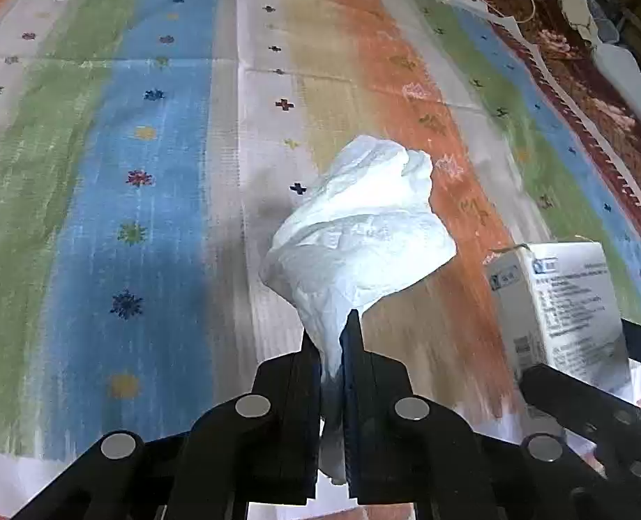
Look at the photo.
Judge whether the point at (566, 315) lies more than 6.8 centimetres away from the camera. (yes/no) Yes.
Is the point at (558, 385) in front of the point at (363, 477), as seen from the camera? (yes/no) No.
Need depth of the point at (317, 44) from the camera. 52.9 centimetres.
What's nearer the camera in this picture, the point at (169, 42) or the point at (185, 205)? The point at (185, 205).
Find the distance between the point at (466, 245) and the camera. 40.7 centimetres.
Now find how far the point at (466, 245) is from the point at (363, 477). 37.2 centimetres.
